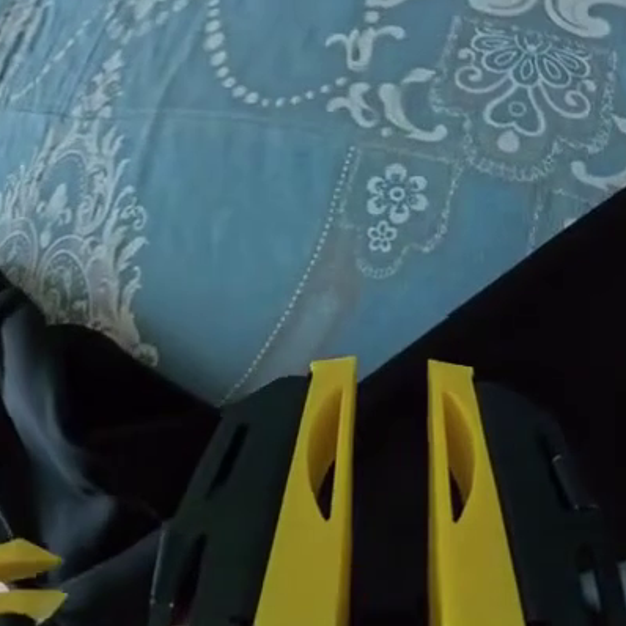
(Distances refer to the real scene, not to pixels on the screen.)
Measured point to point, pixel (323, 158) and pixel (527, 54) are 14.1 centimetres apart.
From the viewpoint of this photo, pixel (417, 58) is 25.3 centimetres away.
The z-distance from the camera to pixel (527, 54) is 22.6 centimetres.
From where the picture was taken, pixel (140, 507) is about 25.9 centimetres away.
